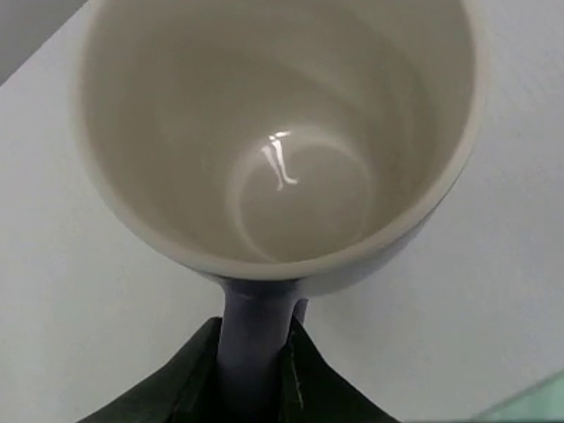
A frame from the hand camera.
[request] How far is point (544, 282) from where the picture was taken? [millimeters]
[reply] That's 172 millimeters.
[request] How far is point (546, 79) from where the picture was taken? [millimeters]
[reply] That's 187 millimeters.
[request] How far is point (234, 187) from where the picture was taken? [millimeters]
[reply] That's 152 millimeters.
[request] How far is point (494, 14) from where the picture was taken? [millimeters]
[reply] That's 199 millimeters.
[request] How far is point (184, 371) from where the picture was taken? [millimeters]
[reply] That's 102 millimeters.
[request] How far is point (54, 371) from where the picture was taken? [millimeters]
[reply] That's 247 millimeters.
